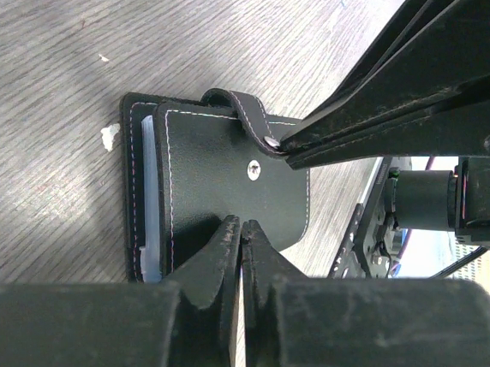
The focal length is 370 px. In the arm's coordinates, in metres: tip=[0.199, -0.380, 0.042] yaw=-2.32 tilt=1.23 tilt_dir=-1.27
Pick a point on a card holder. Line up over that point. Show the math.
Card holder: at (221, 178)
Going straight down, the gripper lands at: (190, 223)
Gap right in the image: about -0.009 m (measured parallel to the ground, though from here the point appears right of the landing spot)
Gap up in the image: about 0.019 m
Image right, in the arm's axes = (cos(yaw), sin(yaw)) = (cos(-2.32), sin(-2.32)) = (-0.681, -0.732)
Image up, in the arm's axes = (-sin(yaw), cos(yaw)) = (0.732, -0.681)
Move = gap right * image right + gap up * image up = -0.009 * (-0.681, -0.732) + 0.019 * (0.732, -0.681) = (0.020, -0.006) m
Target = tip + move = (0.199, -0.380) + (0.020, -0.006) = (0.219, -0.386) m
Distance to move = sqrt(0.020^2 + (-0.006)^2) = 0.021 m
Lined up before moving (within 0.02 m)? 0.021 >= 0.02, so no
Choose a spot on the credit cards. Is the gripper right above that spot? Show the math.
Credit cards: at (149, 197)
Going straight down, the gripper lands at: (190, 223)
Gap right in the image: about -0.036 m
Gap up in the image: about 0.010 m
Image right, in the arm's axes = (cos(yaw), sin(yaw)) = (cos(-2.32), sin(-2.32)) = (-0.681, -0.732)
Image up, in the arm's axes = (-sin(yaw), cos(yaw)) = (0.732, -0.681)
Move = gap right * image right + gap up * image up = -0.036 * (-0.681, -0.732) + 0.010 * (0.732, -0.681) = (0.032, 0.020) m
Target = tip + move = (0.199, -0.380) + (0.032, 0.020) = (0.231, -0.360) m
Distance to move = sqrt(0.032^2 + 0.020^2) = 0.038 m
Lined up (within 0.02 m)? 0.038 >= 0.02, so no
